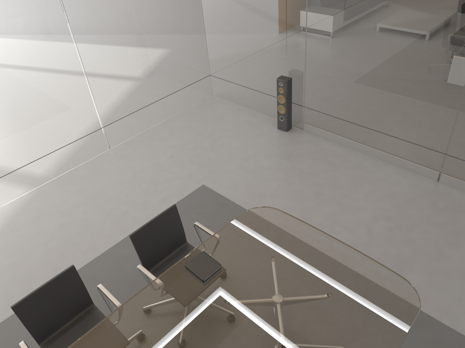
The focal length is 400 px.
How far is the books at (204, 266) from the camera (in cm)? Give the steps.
Edge pixels: (193, 257), (213, 275)
Actual size: about 17.3 cm
Size in the image = sqrt((213 - 193)^2 + (275 - 257)^2) = 27 px
Depth = focal length * actual size / size in the image = 400 * 17.3 / 27 = 256.3 cm
